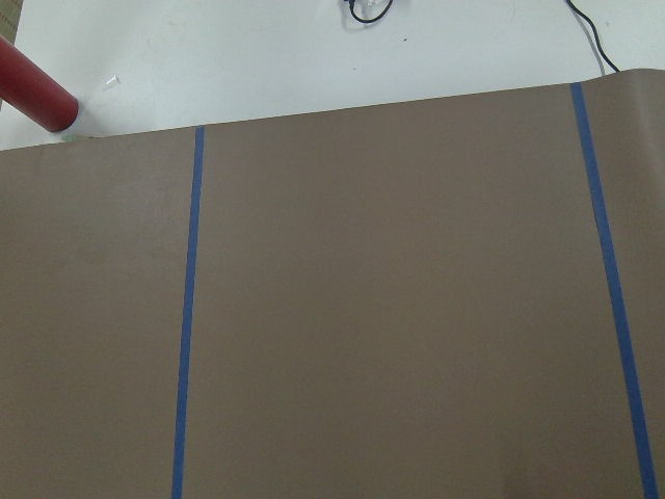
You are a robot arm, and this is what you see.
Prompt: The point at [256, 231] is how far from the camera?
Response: 504 mm

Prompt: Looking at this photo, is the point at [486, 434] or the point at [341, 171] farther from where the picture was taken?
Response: The point at [341, 171]

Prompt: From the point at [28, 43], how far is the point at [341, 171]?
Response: 630 mm

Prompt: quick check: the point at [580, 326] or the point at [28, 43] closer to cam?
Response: The point at [580, 326]

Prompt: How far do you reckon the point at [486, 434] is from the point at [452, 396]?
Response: 41 mm

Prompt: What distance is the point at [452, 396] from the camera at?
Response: 426 mm

